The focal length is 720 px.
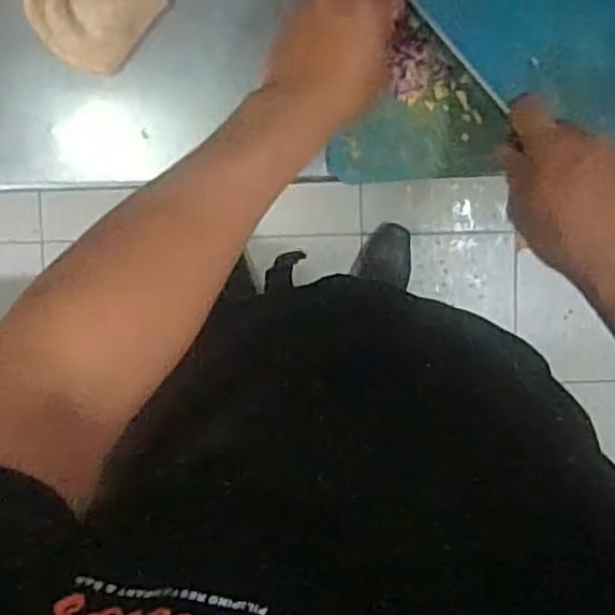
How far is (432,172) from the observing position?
530 millimetres

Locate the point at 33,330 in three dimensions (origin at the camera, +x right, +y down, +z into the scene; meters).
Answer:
(-0.118, 0.009, 0.318)

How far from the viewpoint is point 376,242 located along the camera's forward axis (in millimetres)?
1293

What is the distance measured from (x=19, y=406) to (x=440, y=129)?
0.35 meters

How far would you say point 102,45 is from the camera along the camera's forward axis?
489 mm

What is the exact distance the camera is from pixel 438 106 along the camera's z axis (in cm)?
51.8

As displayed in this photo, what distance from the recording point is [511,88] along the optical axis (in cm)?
51.4

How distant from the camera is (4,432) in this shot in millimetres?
309

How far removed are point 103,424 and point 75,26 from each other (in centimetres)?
29.2

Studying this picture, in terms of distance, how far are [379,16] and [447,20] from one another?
0.293 feet

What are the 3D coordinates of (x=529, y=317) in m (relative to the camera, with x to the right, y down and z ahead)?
(0.413, 0.014, 1.319)

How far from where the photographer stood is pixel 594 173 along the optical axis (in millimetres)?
433

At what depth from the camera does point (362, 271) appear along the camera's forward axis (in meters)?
1.30

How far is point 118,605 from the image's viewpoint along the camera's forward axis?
236mm

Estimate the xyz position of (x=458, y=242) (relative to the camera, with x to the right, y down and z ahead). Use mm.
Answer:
(283, -125, 1321)

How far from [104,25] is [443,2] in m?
0.24
